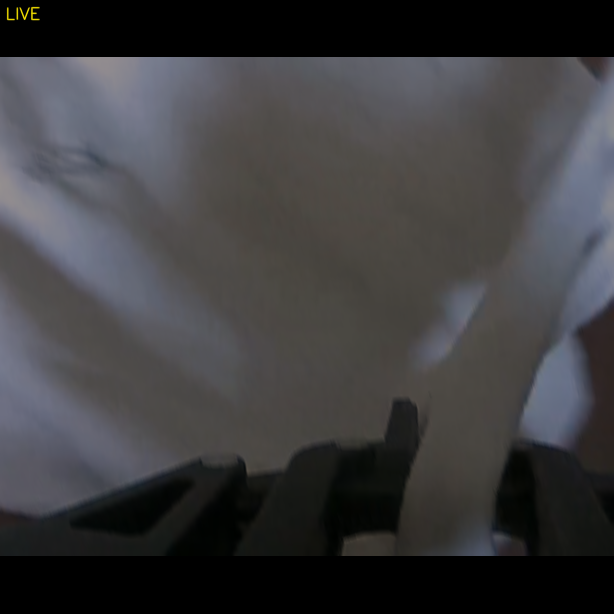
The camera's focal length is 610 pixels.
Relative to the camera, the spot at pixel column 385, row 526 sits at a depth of 10.1 cm.
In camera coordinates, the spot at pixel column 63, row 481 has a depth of 19.7 cm.
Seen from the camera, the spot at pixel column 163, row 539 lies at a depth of 7.6 cm.
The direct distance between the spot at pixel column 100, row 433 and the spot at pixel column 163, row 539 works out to 13.7 cm.
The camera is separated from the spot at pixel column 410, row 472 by 10.2 cm.
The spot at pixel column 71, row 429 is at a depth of 20.2 cm.
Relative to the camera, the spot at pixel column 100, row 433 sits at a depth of 20.1 cm.
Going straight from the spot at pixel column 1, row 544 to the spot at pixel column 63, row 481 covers 13.5 cm.
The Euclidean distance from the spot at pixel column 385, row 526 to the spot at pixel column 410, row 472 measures 1.1 cm.
